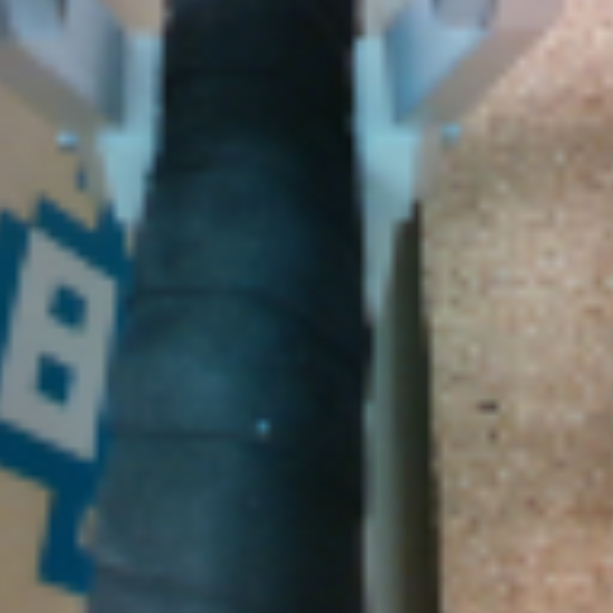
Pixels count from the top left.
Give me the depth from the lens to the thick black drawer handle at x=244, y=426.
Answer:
The camera sees the thick black drawer handle at x=244, y=426 at a depth of 4.5 inches.
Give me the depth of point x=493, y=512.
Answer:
The camera sees point x=493, y=512 at a depth of 9.5 inches.
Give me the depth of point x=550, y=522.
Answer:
The camera sees point x=550, y=522 at a depth of 9.2 inches.
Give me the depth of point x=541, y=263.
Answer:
The camera sees point x=541, y=263 at a depth of 10.4 inches.
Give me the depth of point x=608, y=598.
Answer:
The camera sees point x=608, y=598 at a depth of 8.7 inches.
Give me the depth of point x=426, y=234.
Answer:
The camera sees point x=426, y=234 at a depth of 11.2 inches.
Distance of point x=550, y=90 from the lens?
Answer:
The estimated depth of point x=550, y=90 from the camera is 11.1 inches.
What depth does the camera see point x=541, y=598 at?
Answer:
The depth at point x=541, y=598 is 9.0 inches.
